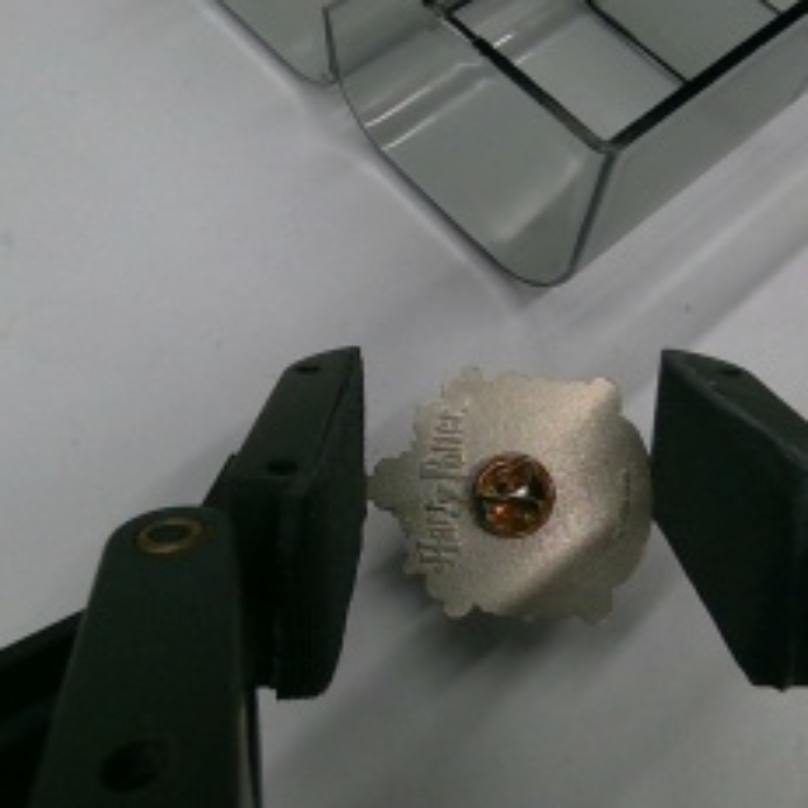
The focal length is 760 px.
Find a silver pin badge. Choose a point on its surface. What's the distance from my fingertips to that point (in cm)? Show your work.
Where the fingertips would meet: at (523, 456), depth ≈ 11.4 cm
Silver pin badge: at (540, 550), depth ≈ 9.4 cm
Ahead = object depth − fingertip depth = 9.4 − 11.4 = -2.0 cm
Right of the fingertips ≈ 0.1 cm
Down from the fingertips ≈ 1.0 cm
Total distance = √(ahead² + right² + down²) = √((-2.0)² + 0.1² + 1.0²) = 2.2 cm
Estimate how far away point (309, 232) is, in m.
0.14
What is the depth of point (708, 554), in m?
0.09
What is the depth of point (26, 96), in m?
0.15
